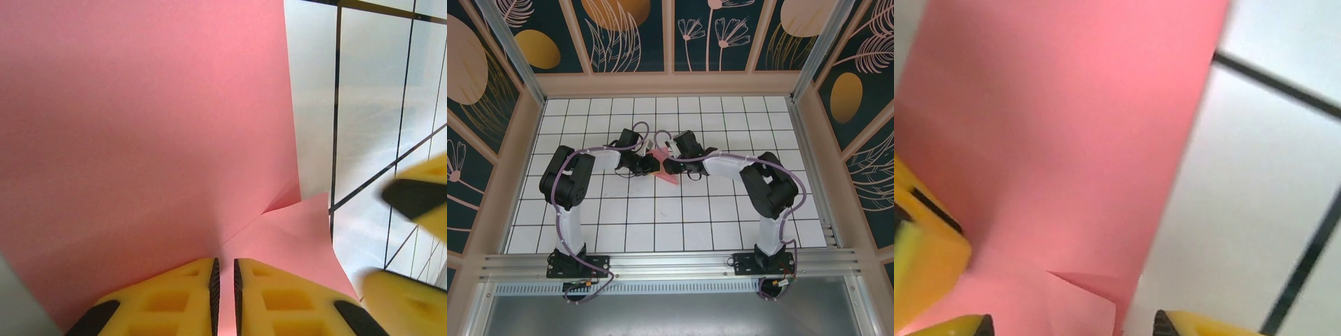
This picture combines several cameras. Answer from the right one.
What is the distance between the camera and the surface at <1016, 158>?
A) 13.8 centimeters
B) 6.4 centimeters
A) 13.8 centimeters
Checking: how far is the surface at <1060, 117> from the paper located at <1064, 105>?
0.4 centimeters.
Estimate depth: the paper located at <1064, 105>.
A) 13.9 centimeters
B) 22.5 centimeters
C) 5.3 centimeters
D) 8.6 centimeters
A) 13.9 centimeters
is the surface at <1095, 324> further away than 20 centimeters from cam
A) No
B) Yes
A) No
